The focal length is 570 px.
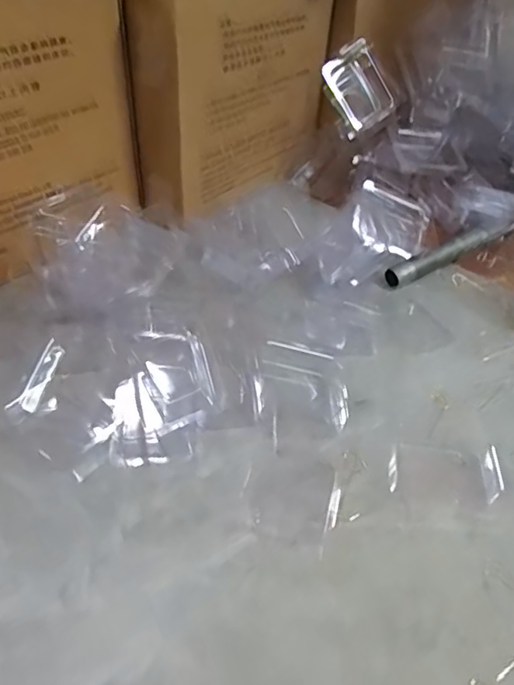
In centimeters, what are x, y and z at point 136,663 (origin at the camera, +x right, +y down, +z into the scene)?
(-7.1, 18.9, 35.1)

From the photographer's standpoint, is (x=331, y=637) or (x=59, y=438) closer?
(x=331, y=637)

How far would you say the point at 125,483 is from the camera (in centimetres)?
44.2

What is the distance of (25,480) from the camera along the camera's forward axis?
439 mm

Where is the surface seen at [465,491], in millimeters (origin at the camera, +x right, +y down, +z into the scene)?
(162, 115, 446)

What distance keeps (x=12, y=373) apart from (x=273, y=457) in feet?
0.799

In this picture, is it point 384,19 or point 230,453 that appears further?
point 384,19

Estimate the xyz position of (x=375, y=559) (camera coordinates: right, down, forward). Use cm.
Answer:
(8.2, 14.9, 40.2)

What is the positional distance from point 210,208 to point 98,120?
0.167m

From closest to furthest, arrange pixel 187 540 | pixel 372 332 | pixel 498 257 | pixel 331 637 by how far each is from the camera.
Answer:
pixel 331 637
pixel 187 540
pixel 372 332
pixel 498 257

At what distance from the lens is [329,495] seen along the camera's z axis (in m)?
0.436

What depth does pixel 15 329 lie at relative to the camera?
56.0 centimetres

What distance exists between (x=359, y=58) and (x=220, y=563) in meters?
0.621

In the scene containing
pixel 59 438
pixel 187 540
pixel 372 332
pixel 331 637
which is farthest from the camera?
pixel 372 332

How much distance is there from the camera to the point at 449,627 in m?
0.370

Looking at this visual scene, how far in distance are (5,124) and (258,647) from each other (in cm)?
49.2

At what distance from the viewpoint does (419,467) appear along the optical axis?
46.0 cm

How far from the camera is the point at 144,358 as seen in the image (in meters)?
0.518

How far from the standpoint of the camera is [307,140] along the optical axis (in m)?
0.815

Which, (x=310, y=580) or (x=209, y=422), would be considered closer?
(x=310, y=580)

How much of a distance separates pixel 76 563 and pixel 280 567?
0.137 metres

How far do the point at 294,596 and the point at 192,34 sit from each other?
1.685 ft

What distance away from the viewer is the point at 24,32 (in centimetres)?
50.1
